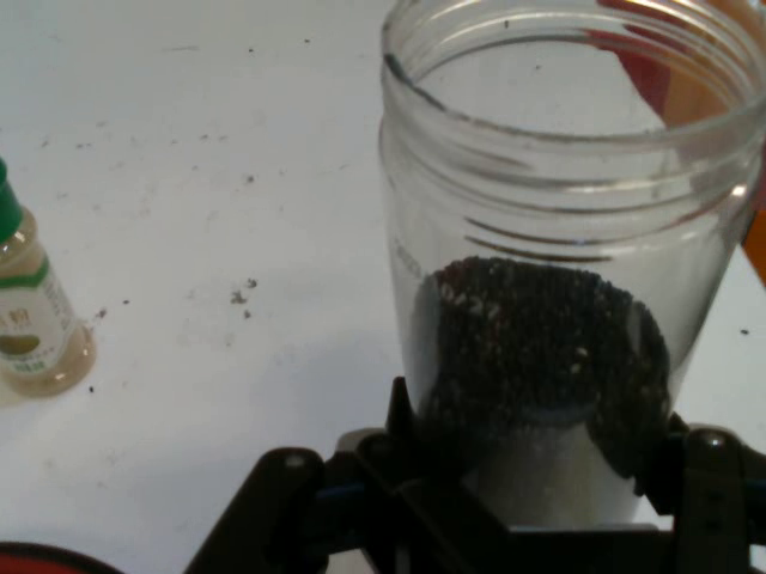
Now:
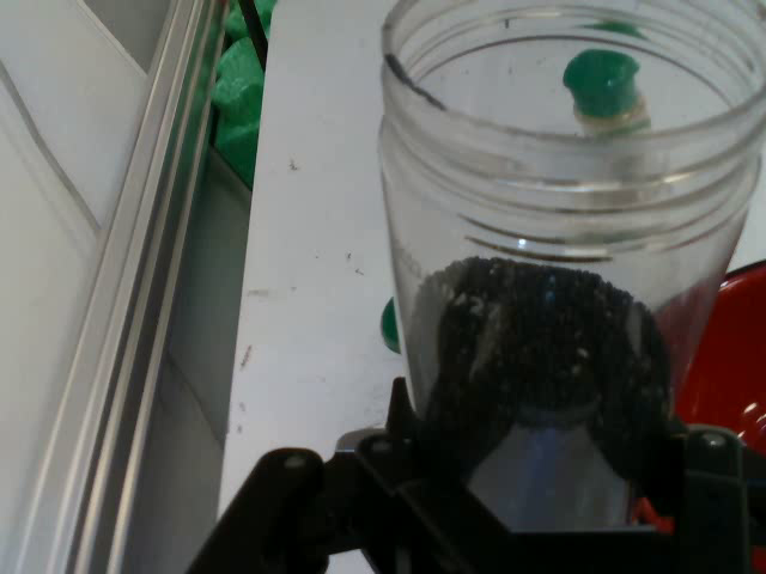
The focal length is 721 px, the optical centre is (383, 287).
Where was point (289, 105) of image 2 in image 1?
out of view
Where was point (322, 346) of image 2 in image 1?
out of view
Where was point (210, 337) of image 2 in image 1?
out of view
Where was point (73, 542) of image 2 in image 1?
out of view
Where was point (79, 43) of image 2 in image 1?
out of view
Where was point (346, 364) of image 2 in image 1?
out of view
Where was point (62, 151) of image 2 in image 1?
out of view
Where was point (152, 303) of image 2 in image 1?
out of view
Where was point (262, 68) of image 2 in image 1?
out of view
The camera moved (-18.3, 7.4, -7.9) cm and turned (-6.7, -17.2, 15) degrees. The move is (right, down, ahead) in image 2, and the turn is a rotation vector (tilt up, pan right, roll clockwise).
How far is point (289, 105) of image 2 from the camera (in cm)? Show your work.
In image 1: out of view, so can't triangulate
Depth by eye ≈ 65.2 cm
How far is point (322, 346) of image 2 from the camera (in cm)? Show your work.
In image 1: out of view, so can't triangulate
Depth by eye ≈ 46.6 cm
